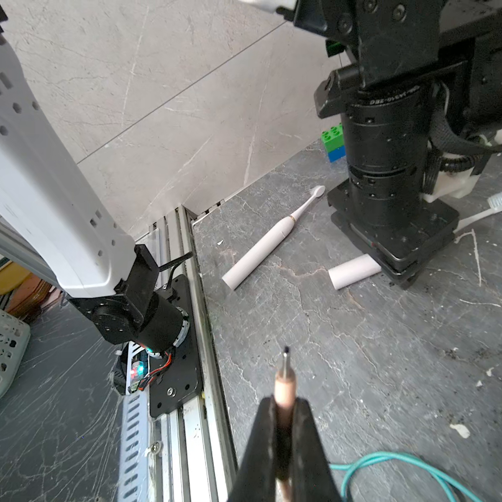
Query: Tell me which way, left or right, the TCP should go for the toothbrush at (354, 271).
Result: From what I can see, right.
Query: what is distance of the toothbrush at (354, 271) to the camera
Result: The camera is 32.4 cm from the toothbrush at (354, 271).
